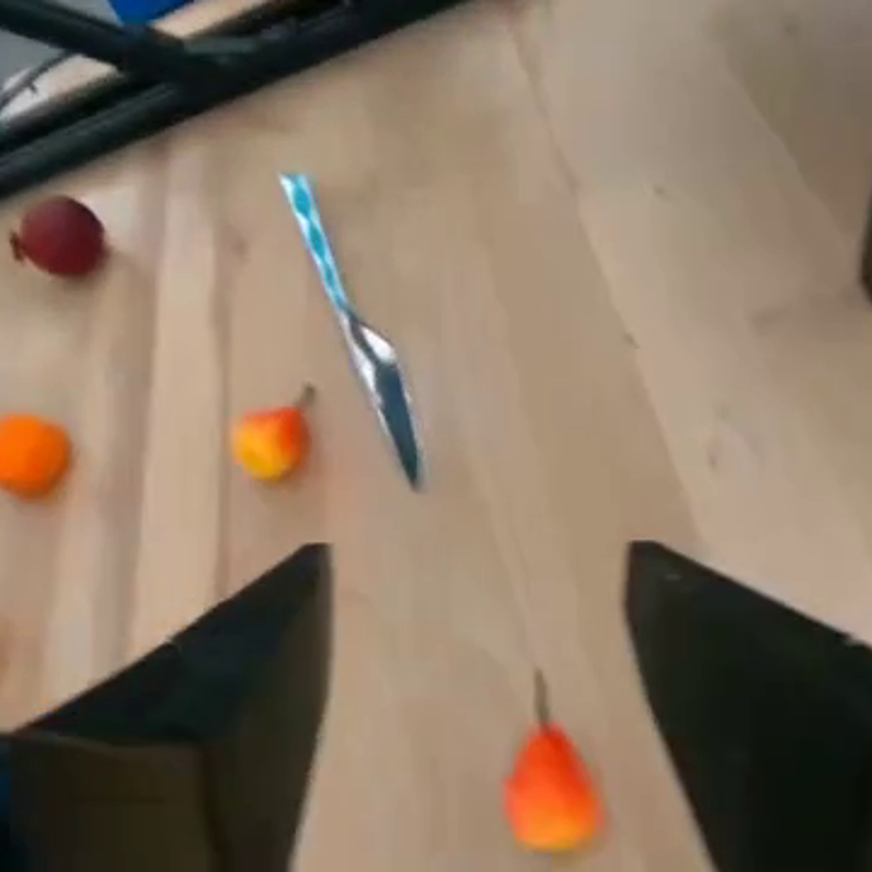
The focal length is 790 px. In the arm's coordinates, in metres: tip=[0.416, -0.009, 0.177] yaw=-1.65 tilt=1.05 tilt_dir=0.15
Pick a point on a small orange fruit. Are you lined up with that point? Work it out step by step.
Small orange fruit: pixel (548, 781)
Going straight down, the gripper lands at: (639, 816)
Offset right in the image ≈ -0.023 m
Offset up in the image ≈ 0.007 m
Image right, in the arm's axes = (cos(yaw), sin(yaw)) = (cos(-1.65), sin(-1.65)) = (-0.079, -0.997)
Image up, in the arm's axes = (-sin(yaw), cos(yaw)) = (0.997, -0.079)
Move = offset right × image right + offset up × image up = -0.023 × (-0.079, -0.997) + 0.007 × (0.997, -0.079) = (0.009, 0.022) m
Target = tip + move = (0.416, -0.009) + (0.009, 0.022) = (0.425, 0.013) m
Length of the move = √(0.009² + 0.022²) = 0.024 m
Lined up (within 0.02 m)? 0.024 ≥ 0.02, so no
